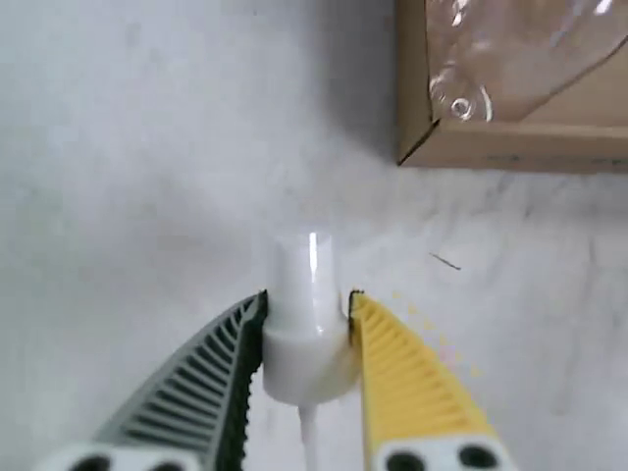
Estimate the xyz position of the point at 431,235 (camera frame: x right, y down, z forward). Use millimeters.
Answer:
(56, -1, 214)

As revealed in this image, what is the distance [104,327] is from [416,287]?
142 millimetres

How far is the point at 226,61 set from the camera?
0.218 m

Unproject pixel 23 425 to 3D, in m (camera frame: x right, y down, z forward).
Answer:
(-0.122, 0.079, 0.184)

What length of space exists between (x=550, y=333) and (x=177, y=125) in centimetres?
20.5

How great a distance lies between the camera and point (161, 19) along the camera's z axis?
0.718 feet

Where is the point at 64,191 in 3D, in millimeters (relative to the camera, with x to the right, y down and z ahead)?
(-114, -20, 202)

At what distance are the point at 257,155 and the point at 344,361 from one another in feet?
0.409

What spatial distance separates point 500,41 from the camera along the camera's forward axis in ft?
0.684

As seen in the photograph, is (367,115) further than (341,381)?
Yes

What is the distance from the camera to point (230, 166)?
0.688ft

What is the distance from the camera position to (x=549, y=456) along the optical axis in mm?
206

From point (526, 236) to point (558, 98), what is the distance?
6.8 cm

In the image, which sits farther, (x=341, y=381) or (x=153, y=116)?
(x=153, y=116)

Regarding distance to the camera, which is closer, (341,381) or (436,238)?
(341,381)

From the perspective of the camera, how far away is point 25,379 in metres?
0.188

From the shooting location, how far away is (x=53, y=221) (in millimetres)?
199

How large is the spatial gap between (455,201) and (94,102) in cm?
17.9

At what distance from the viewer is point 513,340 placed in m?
0.211

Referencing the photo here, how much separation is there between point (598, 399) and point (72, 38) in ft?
1.006

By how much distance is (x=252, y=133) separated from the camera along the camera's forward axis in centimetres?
21.3
